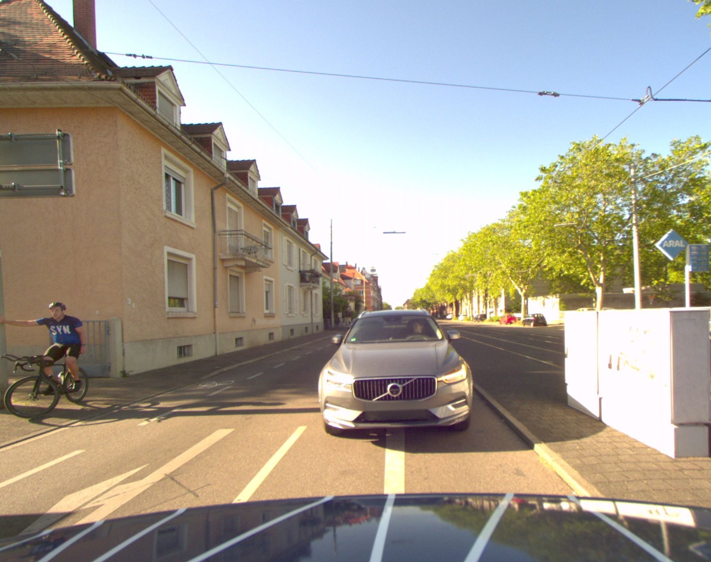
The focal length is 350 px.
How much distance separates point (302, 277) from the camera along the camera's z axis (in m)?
27.8

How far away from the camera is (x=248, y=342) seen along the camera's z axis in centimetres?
1750

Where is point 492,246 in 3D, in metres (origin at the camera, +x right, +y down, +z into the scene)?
(16.60, -4.04, 41.03)

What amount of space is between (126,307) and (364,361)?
837 cm

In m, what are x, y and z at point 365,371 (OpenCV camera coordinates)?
(0.13, 1.09, 4.10)

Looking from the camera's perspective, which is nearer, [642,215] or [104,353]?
[104,353]

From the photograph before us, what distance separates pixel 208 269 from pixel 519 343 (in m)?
14.0

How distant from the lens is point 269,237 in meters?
21.9

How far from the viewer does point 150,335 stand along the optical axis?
35.9 ft

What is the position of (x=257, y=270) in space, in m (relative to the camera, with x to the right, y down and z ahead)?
(-4.61, -0.44, 17.61)

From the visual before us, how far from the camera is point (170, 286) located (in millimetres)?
12411

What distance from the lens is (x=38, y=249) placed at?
1034 centimetres

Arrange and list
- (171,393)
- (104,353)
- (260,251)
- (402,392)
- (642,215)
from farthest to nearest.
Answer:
(642,215) → (260,251) → (104,353) → (171,393) → (402,392)

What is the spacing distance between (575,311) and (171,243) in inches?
1496

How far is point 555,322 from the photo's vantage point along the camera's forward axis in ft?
131

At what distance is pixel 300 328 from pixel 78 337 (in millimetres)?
19871

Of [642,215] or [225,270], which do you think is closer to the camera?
[225,270]

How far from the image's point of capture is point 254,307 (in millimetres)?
18601

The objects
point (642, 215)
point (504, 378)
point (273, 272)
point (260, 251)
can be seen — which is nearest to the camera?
point (504, 378)

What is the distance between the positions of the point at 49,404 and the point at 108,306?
12.8 ft

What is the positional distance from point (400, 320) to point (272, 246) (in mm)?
17090

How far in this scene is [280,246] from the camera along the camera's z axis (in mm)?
23201

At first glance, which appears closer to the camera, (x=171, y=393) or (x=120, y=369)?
(x=171, y=393)
